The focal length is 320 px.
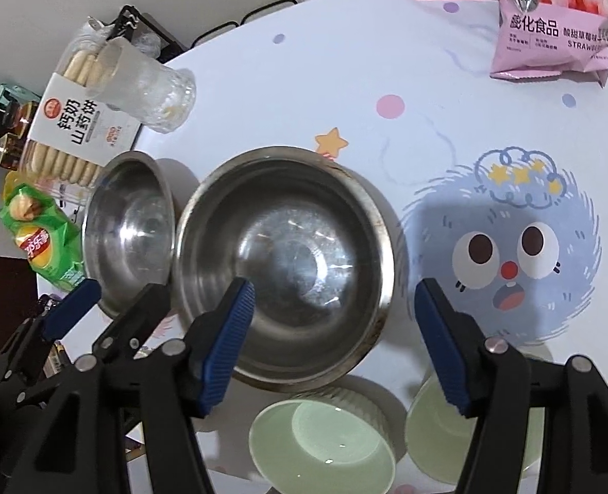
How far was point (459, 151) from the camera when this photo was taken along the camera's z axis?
0.23m

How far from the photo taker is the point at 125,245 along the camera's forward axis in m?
0.37

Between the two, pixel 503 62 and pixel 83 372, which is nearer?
pixel 83 372

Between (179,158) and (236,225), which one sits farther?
(179,158)

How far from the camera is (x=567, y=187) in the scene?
192mm

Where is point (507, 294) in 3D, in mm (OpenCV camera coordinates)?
(160, 43, 213)

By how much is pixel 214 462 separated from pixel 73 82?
48.8cm

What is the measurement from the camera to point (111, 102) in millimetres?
270

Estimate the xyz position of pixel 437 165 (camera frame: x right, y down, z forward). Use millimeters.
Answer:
(109, -65, 236)

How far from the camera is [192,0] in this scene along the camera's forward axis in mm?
752

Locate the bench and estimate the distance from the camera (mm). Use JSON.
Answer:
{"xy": [325, 50], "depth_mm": 276}

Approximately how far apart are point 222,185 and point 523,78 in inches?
10.93

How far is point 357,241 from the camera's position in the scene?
241 mm

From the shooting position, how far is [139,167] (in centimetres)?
31.0

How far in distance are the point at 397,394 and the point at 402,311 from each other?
7.6 cm

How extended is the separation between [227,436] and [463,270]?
301 millimetres

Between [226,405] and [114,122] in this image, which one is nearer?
[226,405]

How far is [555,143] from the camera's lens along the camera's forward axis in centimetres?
19.5
